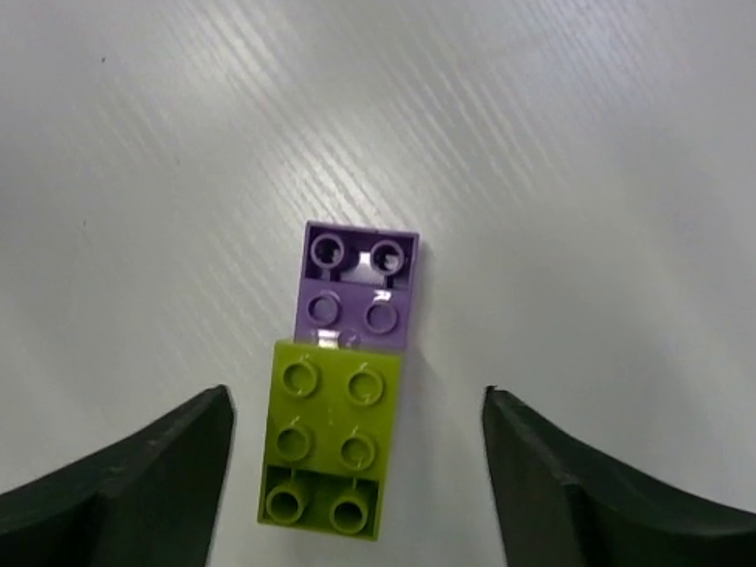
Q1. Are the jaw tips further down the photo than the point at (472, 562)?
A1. no

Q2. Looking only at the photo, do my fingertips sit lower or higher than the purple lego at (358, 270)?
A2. lower

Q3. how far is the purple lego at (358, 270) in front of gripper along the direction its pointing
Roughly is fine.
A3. 4 cm

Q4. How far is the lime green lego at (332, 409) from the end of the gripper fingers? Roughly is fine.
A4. 1 cm

